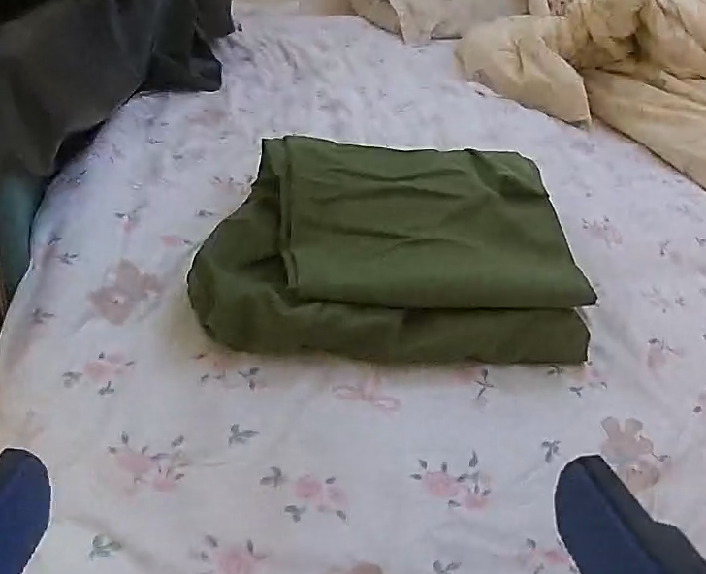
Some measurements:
(1) Point to the green pants.
Solution: x=394, y=266
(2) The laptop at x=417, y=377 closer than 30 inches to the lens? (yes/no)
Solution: no laptop visible
(3) I wonder if pixel x=504, y=233 is further away from the camera than pixel x=543, y=154. (yes/no)
Solution: no
